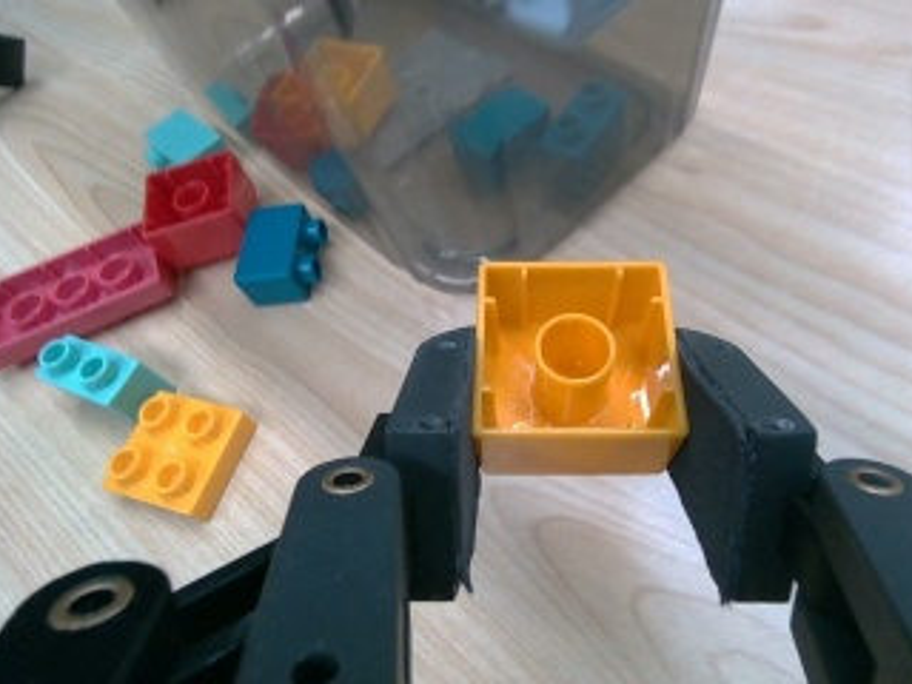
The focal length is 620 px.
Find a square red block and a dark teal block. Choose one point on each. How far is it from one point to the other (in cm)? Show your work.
Square red block: at (198, 209), depth ≈ 21.0 cm
Dark teal block: at (277, 255), depth ≈ 20.1 cm
Difference in the image plane ≈ 3.5 cm
Depth difference = 21.0 − 20.1 = 0.9 cm
Total distance = √(difference in the image plane² + depth difference²) = √(3.5² + 0.9²) = 3.6 cm
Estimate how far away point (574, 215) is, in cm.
19.8
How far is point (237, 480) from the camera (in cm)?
17.9
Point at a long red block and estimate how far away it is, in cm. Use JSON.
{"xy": [75, 294], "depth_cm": 21.7}
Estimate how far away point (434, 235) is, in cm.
17.1
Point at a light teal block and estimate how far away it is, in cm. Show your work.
Pixel: (95, 371)
Edges: (44, 348), (147, 397)
Apparent size = √((147 − 44)² + (397 − 348)²) = 114 px
Physical size ≈ 3.4 cm
Depth = focal length × physical size ÷ apparent size = 620 × 3.4 ÷ 114 = 18.5 cm
